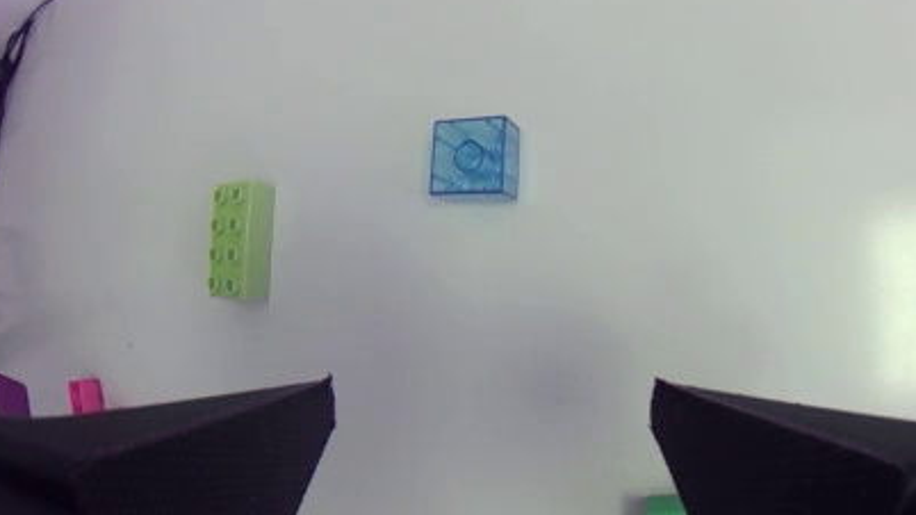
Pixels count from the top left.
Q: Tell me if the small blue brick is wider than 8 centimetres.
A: No
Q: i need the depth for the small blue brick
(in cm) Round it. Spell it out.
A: Twenty centimetres
